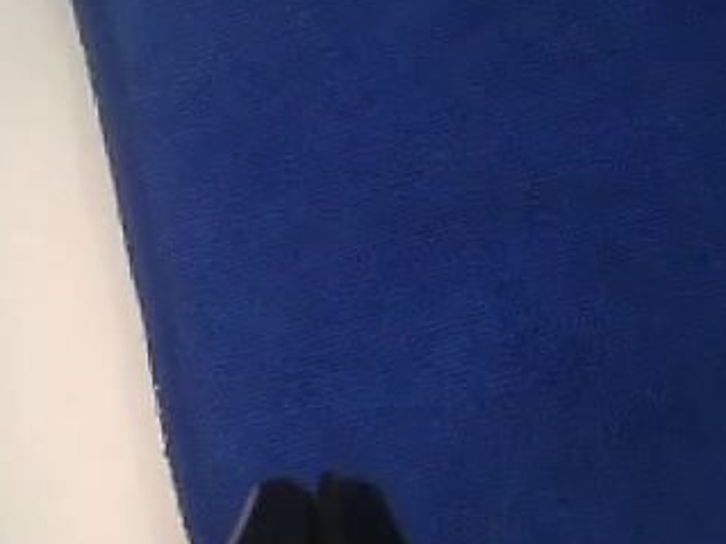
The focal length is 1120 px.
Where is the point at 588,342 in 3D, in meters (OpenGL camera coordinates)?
(0.040, -0.013, -0.205)

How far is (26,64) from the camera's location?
0.707 ft

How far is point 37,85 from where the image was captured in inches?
8.48

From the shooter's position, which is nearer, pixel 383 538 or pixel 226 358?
pixel 383 538

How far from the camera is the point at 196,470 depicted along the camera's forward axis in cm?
20.8

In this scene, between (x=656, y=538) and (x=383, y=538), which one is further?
(x=656, y=538)

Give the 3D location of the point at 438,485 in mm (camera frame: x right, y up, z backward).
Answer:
(14, -39, -205)

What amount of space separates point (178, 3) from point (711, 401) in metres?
0.122

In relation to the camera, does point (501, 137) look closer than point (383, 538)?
No

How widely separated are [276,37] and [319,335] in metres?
0.057

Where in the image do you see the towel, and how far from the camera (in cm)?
[599, 226], 20.5 cm

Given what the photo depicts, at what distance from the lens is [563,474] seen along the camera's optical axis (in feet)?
0.668

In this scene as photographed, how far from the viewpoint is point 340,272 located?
20.8cm

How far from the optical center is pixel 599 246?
0.205m

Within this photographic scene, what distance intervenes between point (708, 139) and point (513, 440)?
0.064 meters

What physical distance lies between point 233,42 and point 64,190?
1.71 inches

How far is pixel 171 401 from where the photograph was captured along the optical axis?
0.209 m

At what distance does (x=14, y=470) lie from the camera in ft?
0.703
